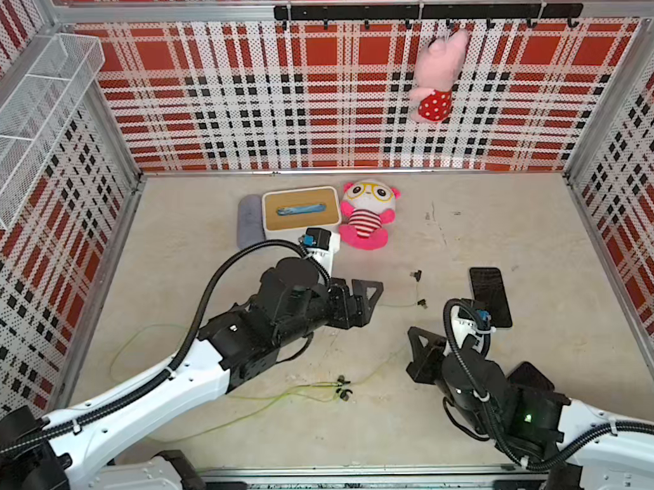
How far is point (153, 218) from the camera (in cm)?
115.1
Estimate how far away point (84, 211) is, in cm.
105.4
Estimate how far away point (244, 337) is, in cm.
56.3
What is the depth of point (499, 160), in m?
1.254
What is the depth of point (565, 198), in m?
1.194
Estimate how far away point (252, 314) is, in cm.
59.4
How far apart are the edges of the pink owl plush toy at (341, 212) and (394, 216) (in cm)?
12.3
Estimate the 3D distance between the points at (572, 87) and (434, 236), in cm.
46.8
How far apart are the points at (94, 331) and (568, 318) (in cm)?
98.3
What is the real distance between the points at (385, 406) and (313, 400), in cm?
13.6
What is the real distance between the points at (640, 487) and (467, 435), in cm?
21.0
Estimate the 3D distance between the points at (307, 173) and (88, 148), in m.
0.545
